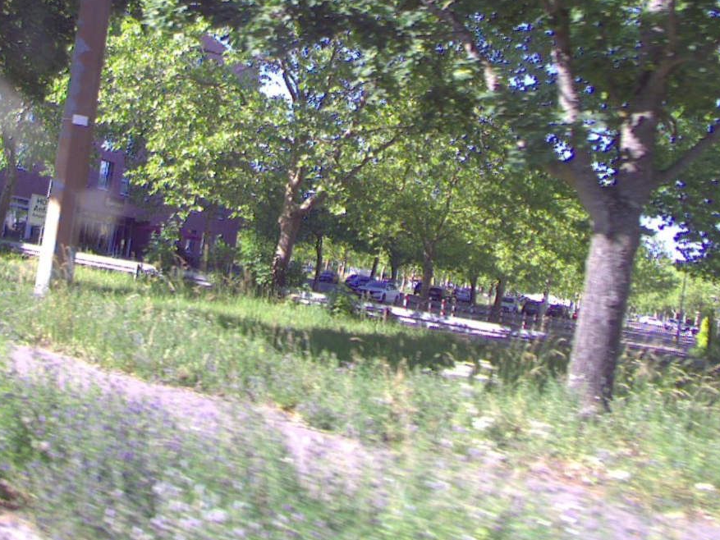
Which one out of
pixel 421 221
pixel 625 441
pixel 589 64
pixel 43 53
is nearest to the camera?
pixel 625 441

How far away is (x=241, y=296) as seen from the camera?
21.6m

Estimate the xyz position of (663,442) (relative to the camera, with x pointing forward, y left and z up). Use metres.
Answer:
(7.18, -2.34, -1.31)

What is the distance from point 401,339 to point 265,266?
474 cm

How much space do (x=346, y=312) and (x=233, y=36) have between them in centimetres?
1427

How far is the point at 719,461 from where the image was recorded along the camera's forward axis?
7118 mm

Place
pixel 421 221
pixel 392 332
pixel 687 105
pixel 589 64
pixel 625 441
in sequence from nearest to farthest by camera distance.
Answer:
pixel 625 441 < pixel 589 64 < pixel 687 105 < pixel 392 332 < pixel 421 221

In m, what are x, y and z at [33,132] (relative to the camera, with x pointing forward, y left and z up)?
(30.71, 13.12, 5.32)

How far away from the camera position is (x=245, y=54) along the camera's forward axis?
7.83 m

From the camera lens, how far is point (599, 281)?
26.4 feet

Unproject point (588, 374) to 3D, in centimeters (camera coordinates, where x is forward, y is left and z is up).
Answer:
(800, -199, -90)

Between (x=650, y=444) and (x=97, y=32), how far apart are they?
7757 millimetres

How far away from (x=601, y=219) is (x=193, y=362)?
4.04 metres

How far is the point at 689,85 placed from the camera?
850 cm

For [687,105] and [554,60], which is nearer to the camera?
[554,60]

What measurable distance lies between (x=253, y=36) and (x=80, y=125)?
140 inches

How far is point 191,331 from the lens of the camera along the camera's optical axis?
8479 millimetres

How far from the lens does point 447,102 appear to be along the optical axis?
37.0 feet

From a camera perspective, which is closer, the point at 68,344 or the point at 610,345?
the point at 610,345

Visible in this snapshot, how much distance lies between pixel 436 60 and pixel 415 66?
0.45 meters

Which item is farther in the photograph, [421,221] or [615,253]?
[421,221]

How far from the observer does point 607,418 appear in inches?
299

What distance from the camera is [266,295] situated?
2245cm
